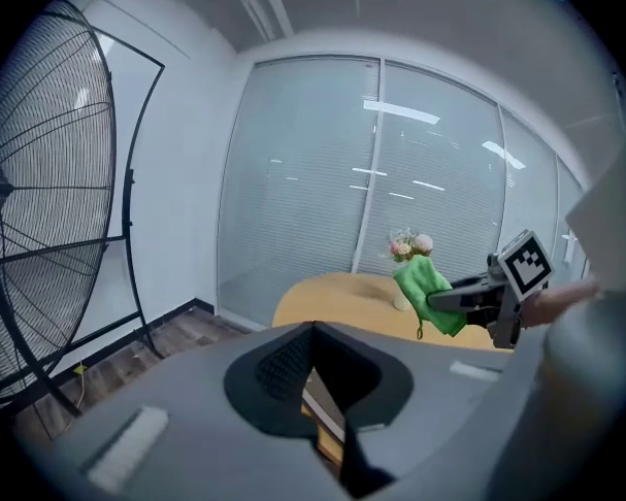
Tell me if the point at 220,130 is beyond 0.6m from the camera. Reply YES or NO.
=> YES
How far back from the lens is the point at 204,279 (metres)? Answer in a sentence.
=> Measured from the camera, the point at 204,279 is 1.271m away.
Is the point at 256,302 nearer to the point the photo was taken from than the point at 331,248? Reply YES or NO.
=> NO
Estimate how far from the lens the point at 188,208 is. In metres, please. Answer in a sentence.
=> The depth of the point at 188,208 is 1.121m.
